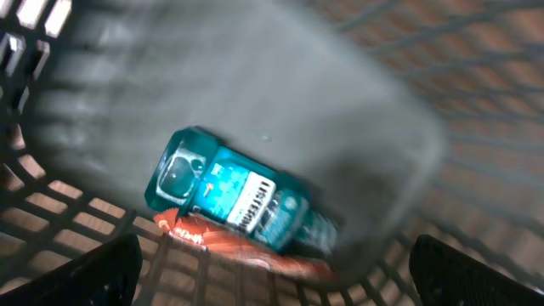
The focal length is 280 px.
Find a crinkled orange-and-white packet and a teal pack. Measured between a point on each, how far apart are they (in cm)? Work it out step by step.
Crinkled orange-and-white packet: at (189, 229), depth ≈ 22.3 cm
Teal pack: at (210, 182), depth ≈ 23.3 cm
Offset across the image ≈ 4.0 cm
Depth offset = 23.3 − 22.3 = 1.0 cm
Straight-line distance = √(offset across the image² + depth offset²) = √(4.0² + 1.0²) = 4.1 cm
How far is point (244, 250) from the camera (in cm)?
23.7
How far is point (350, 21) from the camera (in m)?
0.23
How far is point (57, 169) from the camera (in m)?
0.23
